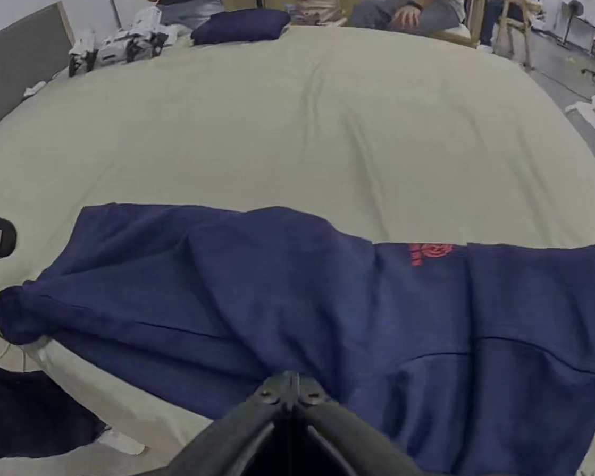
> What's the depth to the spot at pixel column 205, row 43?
The depth is 850 mm.
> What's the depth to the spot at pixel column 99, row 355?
The depth is 221 mm.
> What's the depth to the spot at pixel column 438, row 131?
The depth is 411 mm.
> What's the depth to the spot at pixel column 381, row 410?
The depth is 167 mm.
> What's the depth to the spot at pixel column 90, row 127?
The depth is 530 mm.
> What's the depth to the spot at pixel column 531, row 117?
The depth is 467 mm.
